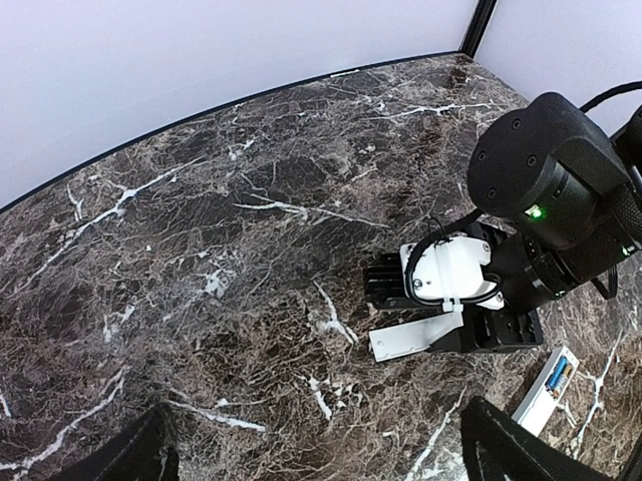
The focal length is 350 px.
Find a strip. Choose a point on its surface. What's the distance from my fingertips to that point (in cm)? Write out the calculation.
Where the fingertips would meet: pixel (321, 423), depth ≈ 9.2 cm
Strip: pixel (406, 338), depth ≈ 30.3 cm
Forward = object depth − fingertip depth = 30.3 − 9.2 = 21.1 cm
Right of the fingertips ≈ 8.5 cm
Down from the fingertips ≈ 3.5 cm
Total distance = √(forward² + right² + down²) = √(21.1² + 8.5² + 3.5²) = 23.0 cm
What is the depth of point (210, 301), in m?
0.307
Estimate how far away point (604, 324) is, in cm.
32.6
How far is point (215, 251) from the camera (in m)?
0.335
